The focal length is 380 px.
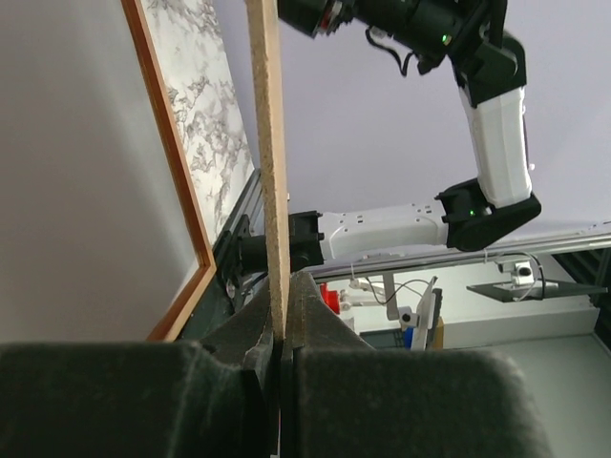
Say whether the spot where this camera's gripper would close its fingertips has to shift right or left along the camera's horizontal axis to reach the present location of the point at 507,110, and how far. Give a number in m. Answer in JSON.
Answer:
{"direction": "right", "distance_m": 0.231}

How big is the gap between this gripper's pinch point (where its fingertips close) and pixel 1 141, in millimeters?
206

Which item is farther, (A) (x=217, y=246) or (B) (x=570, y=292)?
(B) (x=570, y=292)

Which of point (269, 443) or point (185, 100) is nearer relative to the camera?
point (269, 443)

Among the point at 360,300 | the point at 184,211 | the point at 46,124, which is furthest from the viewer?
the point at 360,300

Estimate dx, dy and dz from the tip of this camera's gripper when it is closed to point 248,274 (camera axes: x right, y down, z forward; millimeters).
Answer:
(-95, 51, 489)

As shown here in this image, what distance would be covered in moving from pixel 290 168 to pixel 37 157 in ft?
2.145

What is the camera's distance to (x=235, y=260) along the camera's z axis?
59.6cm

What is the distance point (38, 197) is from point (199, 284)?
0.213 meters

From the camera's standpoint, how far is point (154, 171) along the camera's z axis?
395 millimetres

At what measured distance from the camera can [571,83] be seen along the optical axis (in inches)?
29.26

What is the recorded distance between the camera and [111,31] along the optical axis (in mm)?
347

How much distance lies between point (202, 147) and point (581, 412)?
10.891ft

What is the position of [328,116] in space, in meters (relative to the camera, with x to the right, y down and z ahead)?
(0.045, -0.255, 0.814)

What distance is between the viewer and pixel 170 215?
16.47 inches

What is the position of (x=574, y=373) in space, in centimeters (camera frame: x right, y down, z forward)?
(206.8, 108.7, 287.1)

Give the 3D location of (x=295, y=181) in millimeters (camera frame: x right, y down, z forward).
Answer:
(-30, -124, 894)

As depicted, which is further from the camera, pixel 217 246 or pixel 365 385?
pixel 217 246

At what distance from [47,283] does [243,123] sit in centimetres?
63.2

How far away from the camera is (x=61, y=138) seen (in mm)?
269

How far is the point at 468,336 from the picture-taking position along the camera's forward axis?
3105 mm

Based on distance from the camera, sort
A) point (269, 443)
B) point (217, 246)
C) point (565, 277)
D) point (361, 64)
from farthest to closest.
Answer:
point (565, 277)
point (361, 64)
point (217, 246)
point (269, 443)

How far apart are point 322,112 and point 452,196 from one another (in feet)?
1.218

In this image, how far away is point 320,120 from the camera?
82.0 centimetres

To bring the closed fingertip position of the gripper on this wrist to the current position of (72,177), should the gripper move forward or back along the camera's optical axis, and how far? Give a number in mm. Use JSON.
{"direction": "forward", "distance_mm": 126}

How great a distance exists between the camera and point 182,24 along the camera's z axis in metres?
0.531

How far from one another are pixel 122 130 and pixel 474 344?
3386 millimetres
